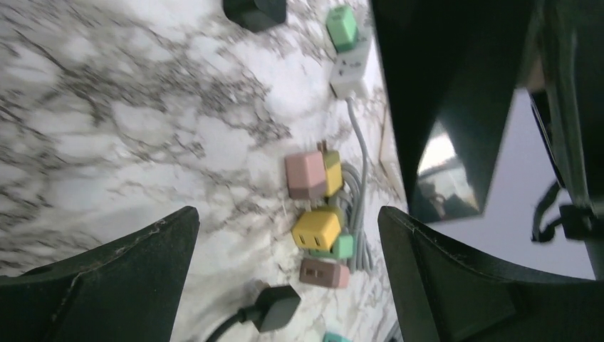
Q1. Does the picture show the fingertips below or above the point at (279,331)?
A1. above

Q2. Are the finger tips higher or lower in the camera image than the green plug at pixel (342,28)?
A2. lower

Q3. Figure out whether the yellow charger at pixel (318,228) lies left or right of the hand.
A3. right

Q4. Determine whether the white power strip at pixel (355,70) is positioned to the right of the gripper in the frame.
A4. yep

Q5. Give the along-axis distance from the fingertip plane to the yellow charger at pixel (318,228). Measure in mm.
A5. 77 millimetres

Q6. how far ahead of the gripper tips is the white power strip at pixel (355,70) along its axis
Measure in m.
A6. 0.277 metres

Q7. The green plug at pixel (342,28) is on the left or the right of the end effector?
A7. right

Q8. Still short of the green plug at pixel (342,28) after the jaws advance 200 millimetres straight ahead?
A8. yep

